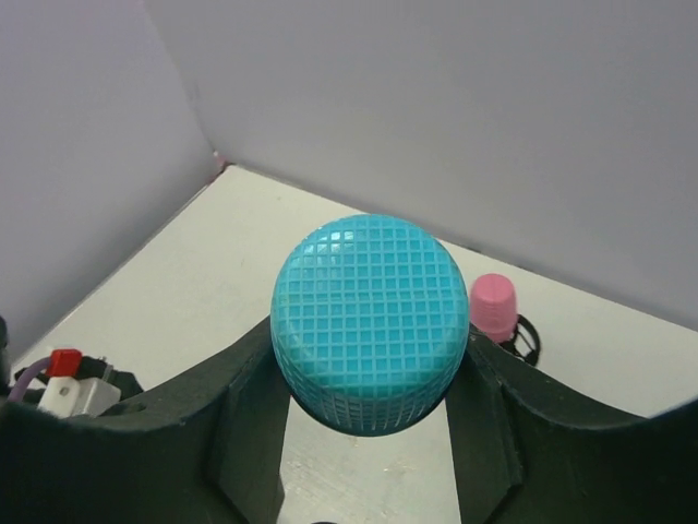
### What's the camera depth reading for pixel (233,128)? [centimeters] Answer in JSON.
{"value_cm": 91}

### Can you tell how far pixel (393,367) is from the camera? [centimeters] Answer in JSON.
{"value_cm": 9}

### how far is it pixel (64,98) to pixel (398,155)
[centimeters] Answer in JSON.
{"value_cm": 50}

